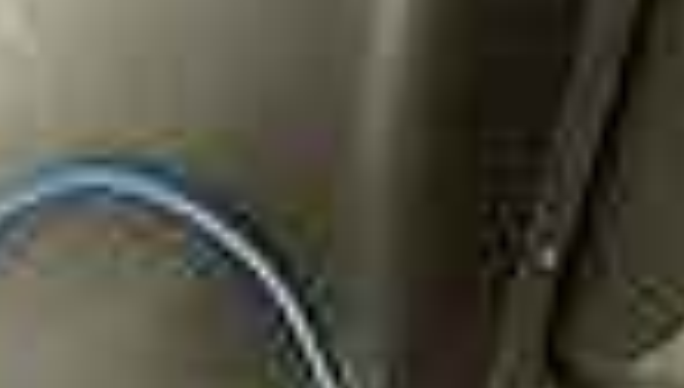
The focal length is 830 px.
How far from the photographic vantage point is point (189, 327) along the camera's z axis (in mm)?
194

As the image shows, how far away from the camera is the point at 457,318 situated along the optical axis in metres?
0.20

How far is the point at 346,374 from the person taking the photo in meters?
0.20

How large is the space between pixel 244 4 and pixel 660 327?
11.4cm

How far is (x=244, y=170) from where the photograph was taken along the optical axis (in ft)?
0.65

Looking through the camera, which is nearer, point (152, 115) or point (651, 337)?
point (651, 337)

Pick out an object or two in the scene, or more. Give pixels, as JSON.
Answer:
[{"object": "looping blue cable", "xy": [97, 180]}]

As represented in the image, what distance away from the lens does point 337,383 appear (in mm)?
203

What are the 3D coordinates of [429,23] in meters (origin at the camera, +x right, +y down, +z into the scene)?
(0.021, -0.040, 0.200)

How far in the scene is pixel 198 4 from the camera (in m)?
0.19

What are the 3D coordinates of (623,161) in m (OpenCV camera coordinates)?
(0.061, -0.007, 0.178)

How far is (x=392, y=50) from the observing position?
20.1 cm

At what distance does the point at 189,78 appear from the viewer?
192mm

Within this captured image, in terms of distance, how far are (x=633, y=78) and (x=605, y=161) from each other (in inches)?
0.73

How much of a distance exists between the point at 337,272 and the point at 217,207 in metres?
0.03

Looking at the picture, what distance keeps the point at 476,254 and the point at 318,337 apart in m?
0.04

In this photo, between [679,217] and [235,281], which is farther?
[235,281]

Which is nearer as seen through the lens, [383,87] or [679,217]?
[679,217]
